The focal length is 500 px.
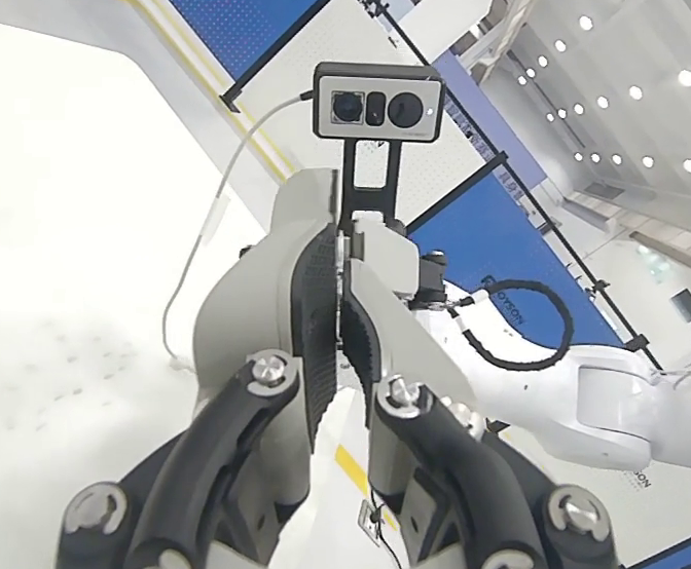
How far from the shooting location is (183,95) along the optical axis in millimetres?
2644

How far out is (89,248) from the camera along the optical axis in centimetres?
42.0

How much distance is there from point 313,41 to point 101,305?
9.409 ft

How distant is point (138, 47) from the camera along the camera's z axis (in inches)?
99.08

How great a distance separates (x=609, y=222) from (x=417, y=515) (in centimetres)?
679.8

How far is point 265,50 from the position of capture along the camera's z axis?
9.584ft

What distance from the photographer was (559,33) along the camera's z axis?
19.536 feet

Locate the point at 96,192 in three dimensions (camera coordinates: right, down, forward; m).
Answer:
(-0.242, -0.089, 0.469)

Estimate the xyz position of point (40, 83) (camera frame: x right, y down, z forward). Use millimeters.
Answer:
(-315, -207, 488)

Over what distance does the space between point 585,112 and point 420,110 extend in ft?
22.89

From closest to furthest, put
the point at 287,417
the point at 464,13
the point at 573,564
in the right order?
the point at 573,564
the point at 287,417
the point at 464,13

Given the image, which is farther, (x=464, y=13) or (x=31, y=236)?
(x=464, y=13)

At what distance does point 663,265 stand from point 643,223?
2.110 ft

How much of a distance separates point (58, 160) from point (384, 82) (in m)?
0.35

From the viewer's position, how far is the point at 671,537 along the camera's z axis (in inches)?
144.01

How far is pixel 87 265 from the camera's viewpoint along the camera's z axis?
40.6 centimetres

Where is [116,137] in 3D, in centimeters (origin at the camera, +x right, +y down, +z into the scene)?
(-26.4, -17.0, 55.5)

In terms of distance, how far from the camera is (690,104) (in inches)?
207.40

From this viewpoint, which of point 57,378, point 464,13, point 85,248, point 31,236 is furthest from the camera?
point 464,13

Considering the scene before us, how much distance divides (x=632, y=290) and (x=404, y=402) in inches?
264.45

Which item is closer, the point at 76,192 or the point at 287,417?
the point at 287,417

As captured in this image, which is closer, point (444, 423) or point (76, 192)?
point (444, 423)

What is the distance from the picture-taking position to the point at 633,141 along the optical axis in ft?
20.15
